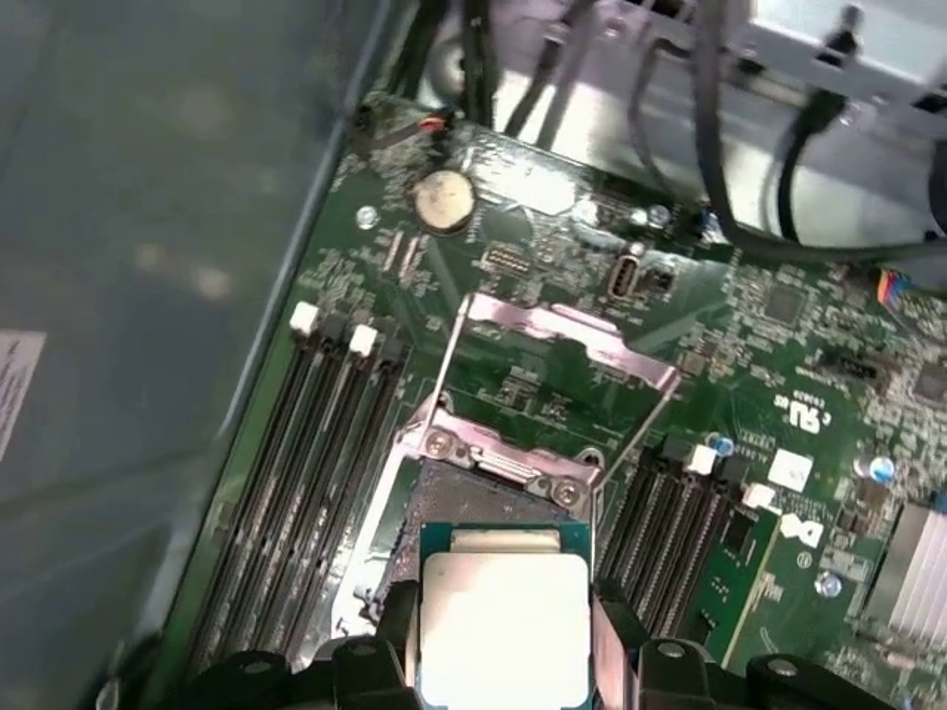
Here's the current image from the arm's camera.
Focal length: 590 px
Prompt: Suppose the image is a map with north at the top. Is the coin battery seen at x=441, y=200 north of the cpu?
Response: yes

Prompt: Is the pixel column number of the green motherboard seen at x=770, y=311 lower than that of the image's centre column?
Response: no

